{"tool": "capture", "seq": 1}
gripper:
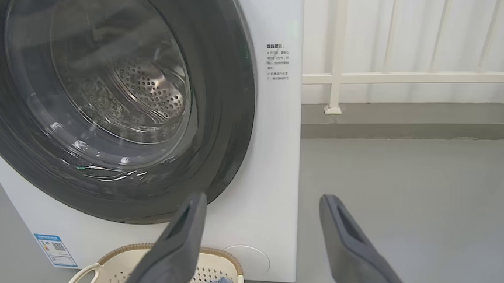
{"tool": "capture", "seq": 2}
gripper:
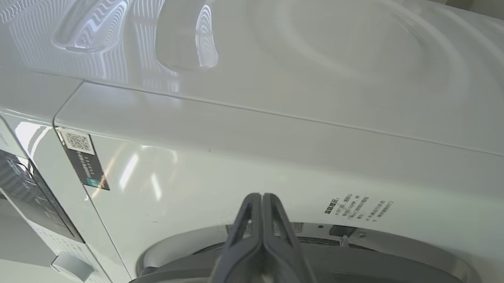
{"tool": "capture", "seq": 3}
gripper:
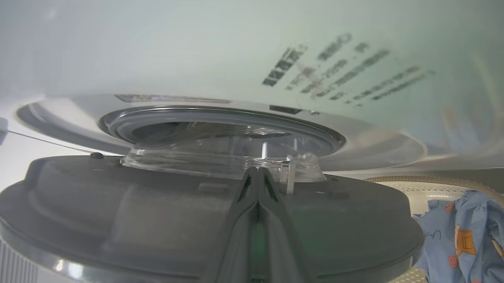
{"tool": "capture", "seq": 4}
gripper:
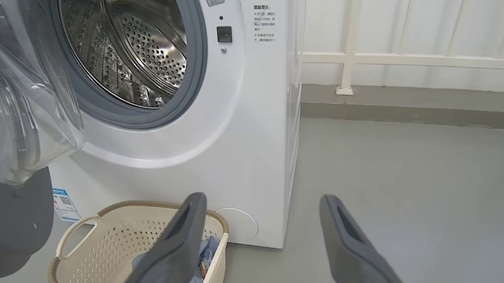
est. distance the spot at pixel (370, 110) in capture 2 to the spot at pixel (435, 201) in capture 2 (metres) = 0.10
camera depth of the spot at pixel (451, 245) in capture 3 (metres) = 0.29
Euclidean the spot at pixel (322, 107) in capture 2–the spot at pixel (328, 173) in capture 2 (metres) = 0.08
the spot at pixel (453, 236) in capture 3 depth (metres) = 0.30
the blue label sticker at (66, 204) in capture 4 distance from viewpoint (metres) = 0.68
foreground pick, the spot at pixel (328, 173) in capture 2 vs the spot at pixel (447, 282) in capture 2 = spot at pixel (328, 173) in capture 2
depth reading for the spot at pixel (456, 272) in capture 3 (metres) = 0.27
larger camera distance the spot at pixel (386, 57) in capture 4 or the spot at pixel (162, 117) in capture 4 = spot at pixel (386, 57) in capture 4
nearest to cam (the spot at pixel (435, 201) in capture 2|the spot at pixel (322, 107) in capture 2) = spot at pixel (435, 201) in capture 2
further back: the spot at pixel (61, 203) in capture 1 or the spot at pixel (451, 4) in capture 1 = spot at pixel (451, 4) in capture 1
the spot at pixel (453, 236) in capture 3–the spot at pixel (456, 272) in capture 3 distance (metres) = 0.05
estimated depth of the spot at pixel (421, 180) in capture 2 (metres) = 0.22
